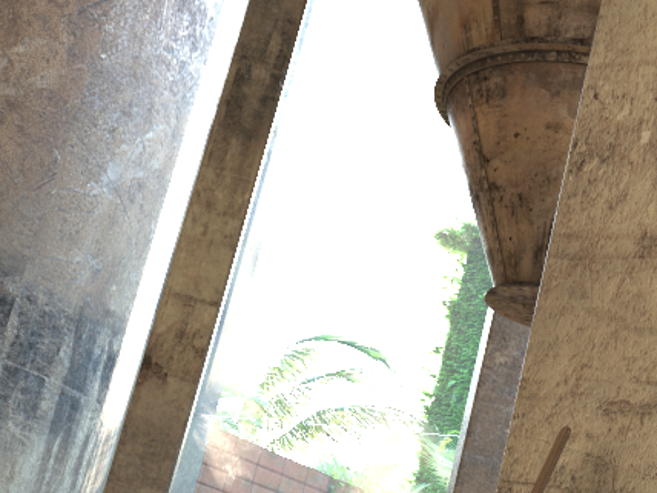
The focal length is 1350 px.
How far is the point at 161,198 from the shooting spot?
1127cm

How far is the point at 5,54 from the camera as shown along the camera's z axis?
9924mm

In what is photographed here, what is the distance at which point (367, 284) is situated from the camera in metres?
24.4

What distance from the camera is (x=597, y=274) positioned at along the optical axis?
4.13m

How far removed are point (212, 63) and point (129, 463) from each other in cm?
534

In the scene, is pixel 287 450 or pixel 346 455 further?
pixel 287 450

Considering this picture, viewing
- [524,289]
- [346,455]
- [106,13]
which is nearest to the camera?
[524,289]

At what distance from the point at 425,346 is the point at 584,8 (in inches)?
649

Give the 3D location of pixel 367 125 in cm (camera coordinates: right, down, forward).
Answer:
(76, -228, 2578)

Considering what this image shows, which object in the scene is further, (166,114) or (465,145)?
(166,114)

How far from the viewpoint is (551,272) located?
4.24 metres

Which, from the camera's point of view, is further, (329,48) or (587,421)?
(329,48)

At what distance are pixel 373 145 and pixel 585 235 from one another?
70.2 ft

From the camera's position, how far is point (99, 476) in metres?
11.1

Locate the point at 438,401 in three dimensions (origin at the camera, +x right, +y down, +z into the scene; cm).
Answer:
(359, 508, 4381)

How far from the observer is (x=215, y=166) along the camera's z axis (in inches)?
308

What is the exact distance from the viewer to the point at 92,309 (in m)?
10.5

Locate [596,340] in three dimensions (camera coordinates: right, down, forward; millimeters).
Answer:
(813, 284, 4034)

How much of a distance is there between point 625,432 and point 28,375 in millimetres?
6770

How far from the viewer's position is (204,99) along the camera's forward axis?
38.9ft

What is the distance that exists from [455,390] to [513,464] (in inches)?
1576

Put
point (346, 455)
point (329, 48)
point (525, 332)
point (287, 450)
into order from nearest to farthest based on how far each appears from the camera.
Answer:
point (525, 332) → point (346, 455) → point (329, 48) → point (287, 450)

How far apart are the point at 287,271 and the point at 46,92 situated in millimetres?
15026
